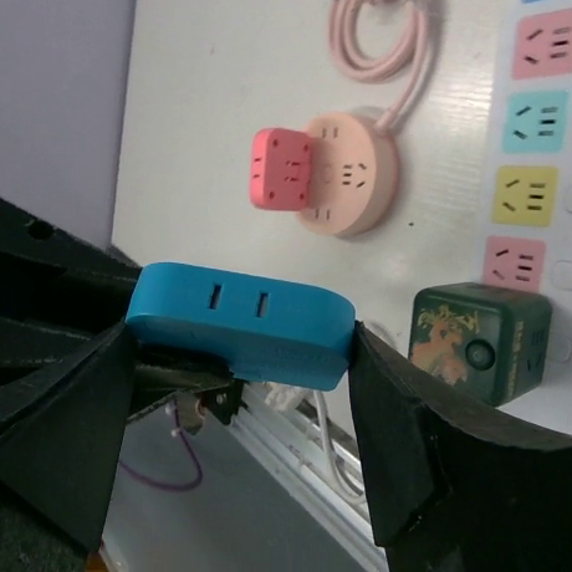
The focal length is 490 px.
Input: As a shutter curtain closes across the frame starting from the left, which is hidden last, the power strip @ (x=548, y=199) or the plug @ (x=244, y=321)?
Output: the power strip
Input: If the power strip @ (x=548, y=199) were slid sideways to the nearer side edge of the photo, which edge would it reach, left or right?
Output: right
Input: A robot reported the plug @ (x=244, y=321) as the more distant object compared with the power strip @ (x=548, y=199). Was that report accurate?
Output: no
